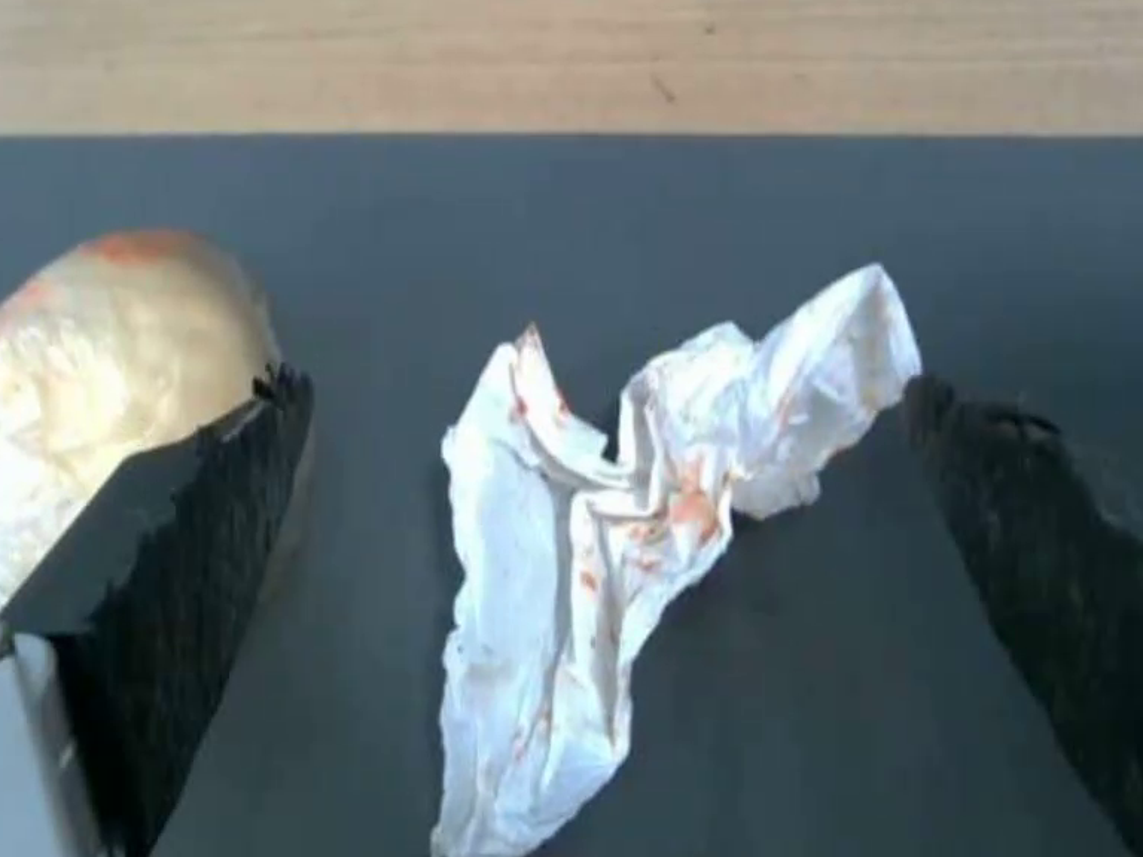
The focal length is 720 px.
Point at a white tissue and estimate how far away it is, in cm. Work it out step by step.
Position in the image: (578, 545)
Endpoints: (463, 414), (687, 586)
Span in pixels = sqrt((687 - 463)^2 + (586 - 414)^2) = 282 px
Physical span ≈ 6.2 cm
Distance from the camera = focal length * physical span / span in pixels = 720 * 6.2 / 282 = 15.8 cm
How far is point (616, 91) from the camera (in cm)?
27.4
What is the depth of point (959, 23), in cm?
28.4
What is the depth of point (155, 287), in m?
0.168
